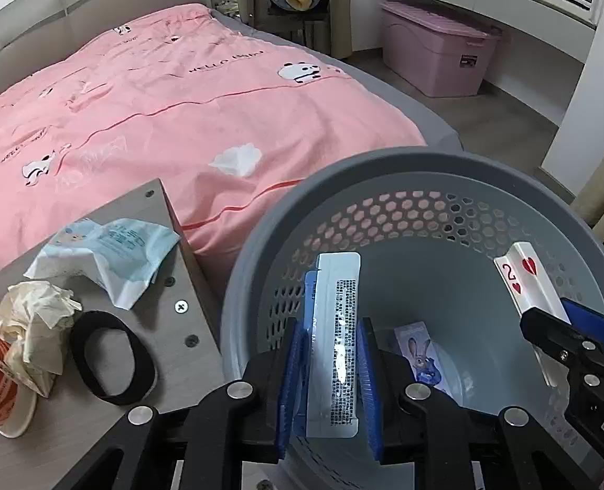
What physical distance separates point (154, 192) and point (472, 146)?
1418mm

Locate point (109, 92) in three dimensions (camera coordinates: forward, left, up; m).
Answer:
(0.637, 0.486, 0.382)

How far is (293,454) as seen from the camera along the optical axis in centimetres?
11.3

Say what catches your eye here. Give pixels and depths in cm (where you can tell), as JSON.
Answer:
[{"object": "pink bed", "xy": [143, 109], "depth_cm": 44.7}, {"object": "pink storage box", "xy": [437, 51], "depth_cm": 133.6}, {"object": "black band", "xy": [111, 357]}, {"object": "grey perforated basket", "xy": [431, 161], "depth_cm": 22.1}, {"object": "small rabbit picture card", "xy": [423, 357], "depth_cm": 34.3}, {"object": "long clear sachet", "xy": [334, 344]}]

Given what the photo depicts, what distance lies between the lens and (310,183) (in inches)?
7.88

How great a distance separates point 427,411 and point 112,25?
2.219 m

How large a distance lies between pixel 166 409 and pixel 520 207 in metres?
0.280

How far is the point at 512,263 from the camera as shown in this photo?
15.5 cm

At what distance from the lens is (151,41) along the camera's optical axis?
0.982m

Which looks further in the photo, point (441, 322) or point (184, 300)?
point (441, 322)

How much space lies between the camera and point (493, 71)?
5.117ft

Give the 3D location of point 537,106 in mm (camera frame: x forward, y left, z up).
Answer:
(1412, -1378, 855)

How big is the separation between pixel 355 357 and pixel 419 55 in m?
1.852

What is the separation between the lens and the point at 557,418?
155 millimetres

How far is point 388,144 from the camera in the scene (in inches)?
17.48

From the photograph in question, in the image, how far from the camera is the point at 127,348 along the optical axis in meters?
0.170

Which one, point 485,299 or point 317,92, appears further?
point 317,92

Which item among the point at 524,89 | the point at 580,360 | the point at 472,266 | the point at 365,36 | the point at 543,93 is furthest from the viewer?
the point at 365,36
